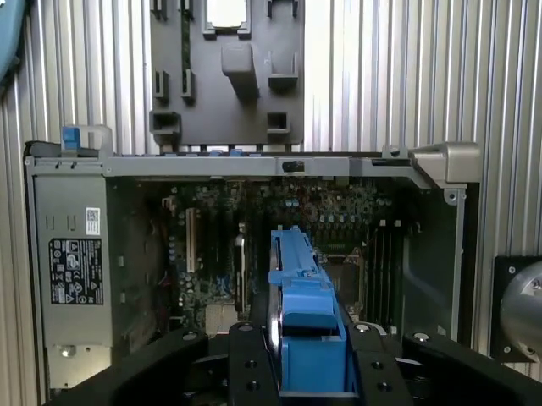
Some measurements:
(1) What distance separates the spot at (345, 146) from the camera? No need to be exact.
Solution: Roughly 466 millimeters from the viewpoint.
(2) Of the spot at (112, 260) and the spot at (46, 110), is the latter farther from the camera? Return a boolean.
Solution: true
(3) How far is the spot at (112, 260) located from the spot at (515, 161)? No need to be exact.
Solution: I get 532 millimeters.
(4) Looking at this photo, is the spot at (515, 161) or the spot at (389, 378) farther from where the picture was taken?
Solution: The spot at (515, 161) is deeper.
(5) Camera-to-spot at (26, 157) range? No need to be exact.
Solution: Estimated at 300 millimeters.
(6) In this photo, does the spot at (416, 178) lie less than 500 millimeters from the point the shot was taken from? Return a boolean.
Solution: true
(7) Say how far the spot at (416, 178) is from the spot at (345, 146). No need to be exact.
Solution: Best guess: 166 millimeters.
